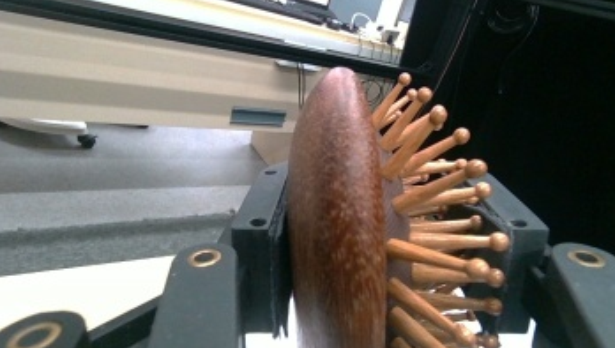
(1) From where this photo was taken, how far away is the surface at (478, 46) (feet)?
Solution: 4.0
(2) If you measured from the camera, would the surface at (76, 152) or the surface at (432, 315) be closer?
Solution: surface at (432, 315)
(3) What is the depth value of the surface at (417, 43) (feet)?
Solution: 4.0
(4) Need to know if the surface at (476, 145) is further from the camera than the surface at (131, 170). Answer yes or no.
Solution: no
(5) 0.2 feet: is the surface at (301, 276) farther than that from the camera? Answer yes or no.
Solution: yes
